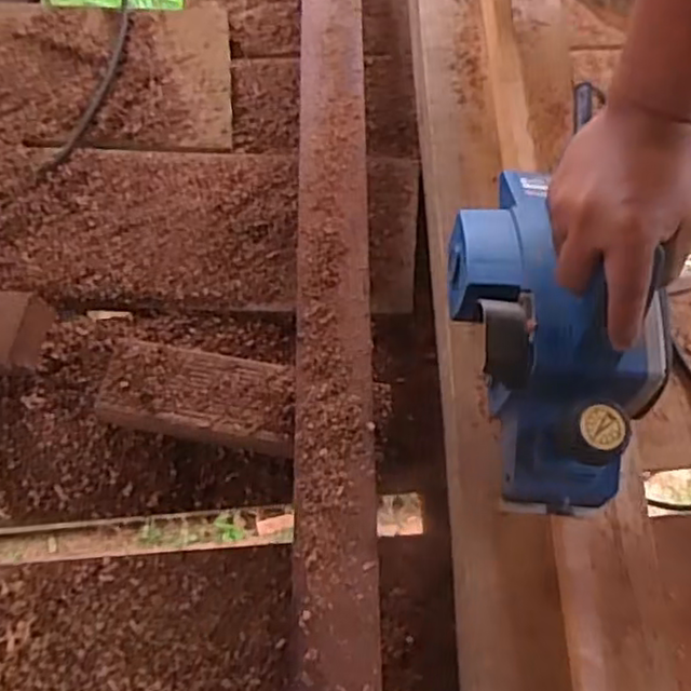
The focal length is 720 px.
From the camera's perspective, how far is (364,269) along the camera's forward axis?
0.656 m

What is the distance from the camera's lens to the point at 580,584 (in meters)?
0.523

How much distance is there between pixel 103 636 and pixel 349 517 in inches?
8.63

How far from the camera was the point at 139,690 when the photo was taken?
0.563m

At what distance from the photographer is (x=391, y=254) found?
70.3cm

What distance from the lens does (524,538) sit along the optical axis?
0.539 metres

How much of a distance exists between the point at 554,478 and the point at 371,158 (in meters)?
0.397

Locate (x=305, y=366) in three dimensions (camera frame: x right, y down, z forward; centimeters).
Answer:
(-3.5, 1.8, 61.6)

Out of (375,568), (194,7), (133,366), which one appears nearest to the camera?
(375,568)

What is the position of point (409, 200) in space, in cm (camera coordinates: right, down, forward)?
(6.5, -14.7, 73.0)

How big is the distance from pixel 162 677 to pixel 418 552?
0.230 metres

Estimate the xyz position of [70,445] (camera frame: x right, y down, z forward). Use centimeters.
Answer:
(-23.8, 8.6, 62.3)

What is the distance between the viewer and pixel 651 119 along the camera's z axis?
403 millimetres

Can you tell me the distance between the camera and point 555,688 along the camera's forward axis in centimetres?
50.7

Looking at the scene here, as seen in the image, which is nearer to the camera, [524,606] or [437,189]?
[524,606]

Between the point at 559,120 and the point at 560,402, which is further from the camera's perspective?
the point at 559,120

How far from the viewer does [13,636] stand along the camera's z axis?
0.578 meters

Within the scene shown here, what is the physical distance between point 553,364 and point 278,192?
36.6cm

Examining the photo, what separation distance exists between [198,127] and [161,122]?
39 mm

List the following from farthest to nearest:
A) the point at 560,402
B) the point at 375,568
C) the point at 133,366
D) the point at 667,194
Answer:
the point at 133,366 → the point at 375,568 → the point at 560,402 → the point at 667,194

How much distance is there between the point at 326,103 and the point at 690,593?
569mm

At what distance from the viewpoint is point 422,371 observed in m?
0.678

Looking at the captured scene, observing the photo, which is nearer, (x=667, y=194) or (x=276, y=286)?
(x=667, y=194)
